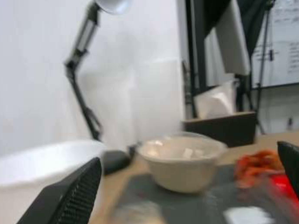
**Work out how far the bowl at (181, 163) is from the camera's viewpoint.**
about 39.1 centimeters

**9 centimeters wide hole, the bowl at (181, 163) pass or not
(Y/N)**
N

